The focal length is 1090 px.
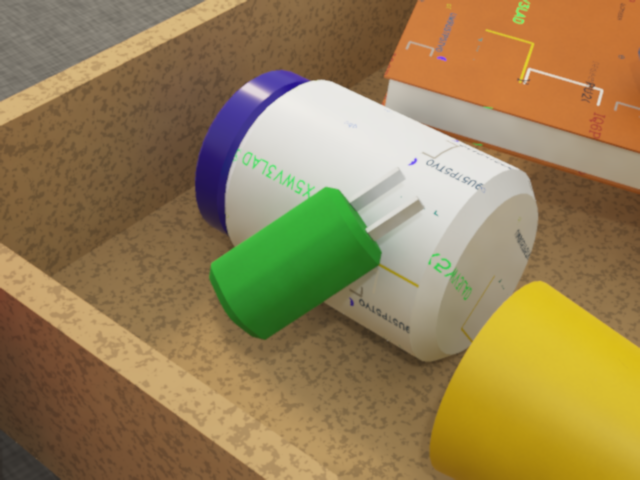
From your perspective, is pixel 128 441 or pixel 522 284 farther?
pixel 522 284

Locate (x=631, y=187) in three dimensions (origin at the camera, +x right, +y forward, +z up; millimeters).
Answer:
(112, 391, 19)

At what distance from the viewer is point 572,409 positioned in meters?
0.29

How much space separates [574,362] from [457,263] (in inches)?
2.16

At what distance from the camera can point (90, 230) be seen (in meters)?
0.41

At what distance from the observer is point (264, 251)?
0.32m

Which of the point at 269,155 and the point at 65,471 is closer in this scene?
the point at 65,471

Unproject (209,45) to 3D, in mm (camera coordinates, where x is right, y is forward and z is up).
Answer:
(-43, 421, 75)

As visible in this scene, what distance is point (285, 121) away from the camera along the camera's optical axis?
0.37 m

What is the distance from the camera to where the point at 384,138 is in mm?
357

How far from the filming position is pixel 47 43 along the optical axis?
0.55m

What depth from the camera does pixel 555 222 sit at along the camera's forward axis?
17.29 inches

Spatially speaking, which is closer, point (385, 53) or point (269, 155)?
point (269, 155)

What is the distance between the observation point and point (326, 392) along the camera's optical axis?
1.202 feet

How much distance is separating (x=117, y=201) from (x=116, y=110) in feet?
0.13

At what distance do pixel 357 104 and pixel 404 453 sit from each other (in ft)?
0.39

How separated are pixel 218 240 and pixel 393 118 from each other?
9.5cm
